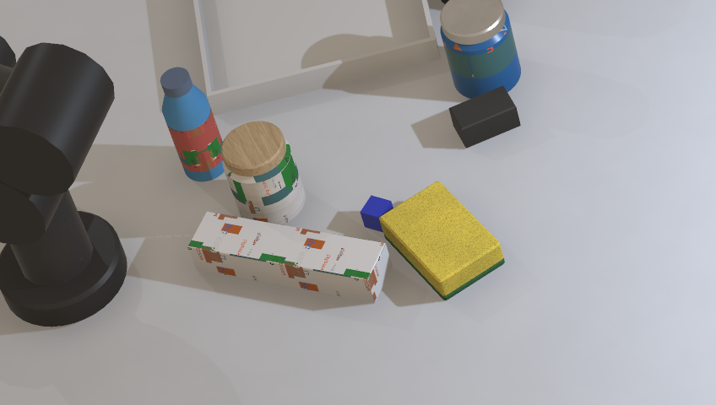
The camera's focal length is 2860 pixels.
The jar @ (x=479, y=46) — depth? 288 cm
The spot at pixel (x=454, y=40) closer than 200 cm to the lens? no
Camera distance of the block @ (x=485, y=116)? 288 cm
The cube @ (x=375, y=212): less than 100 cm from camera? no
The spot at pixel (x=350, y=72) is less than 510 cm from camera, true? yes
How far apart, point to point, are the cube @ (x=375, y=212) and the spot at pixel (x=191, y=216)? 20 cm
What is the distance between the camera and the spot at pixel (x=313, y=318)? 280 cm
